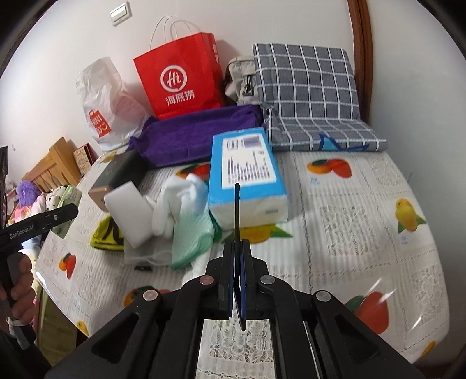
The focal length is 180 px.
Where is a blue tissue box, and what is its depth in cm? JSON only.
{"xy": [243, 158], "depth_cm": 23.7}
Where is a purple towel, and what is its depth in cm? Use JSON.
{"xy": [183, 138], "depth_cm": 43.6}
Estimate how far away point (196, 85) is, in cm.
42.8
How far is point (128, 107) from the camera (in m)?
0.445
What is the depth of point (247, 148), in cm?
25.1
